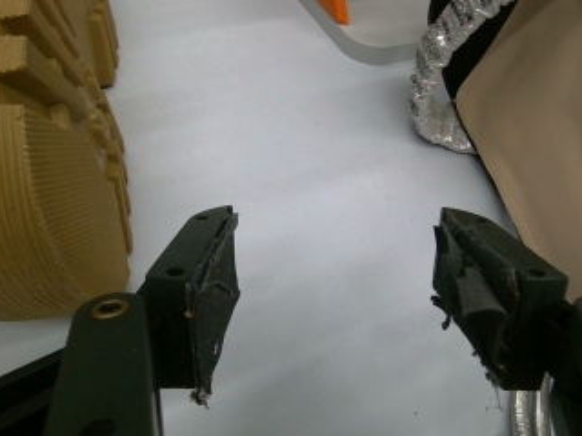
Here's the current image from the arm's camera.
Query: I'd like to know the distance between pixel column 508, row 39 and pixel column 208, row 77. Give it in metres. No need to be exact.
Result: 0.15 metres
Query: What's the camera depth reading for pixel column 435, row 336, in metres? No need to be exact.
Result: 0.14 metres
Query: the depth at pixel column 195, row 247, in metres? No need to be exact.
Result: 0.08 metres
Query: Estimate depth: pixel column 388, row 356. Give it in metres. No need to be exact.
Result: 0.14 metres
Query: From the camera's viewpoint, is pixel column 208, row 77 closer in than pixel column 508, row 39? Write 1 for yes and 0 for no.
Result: 0
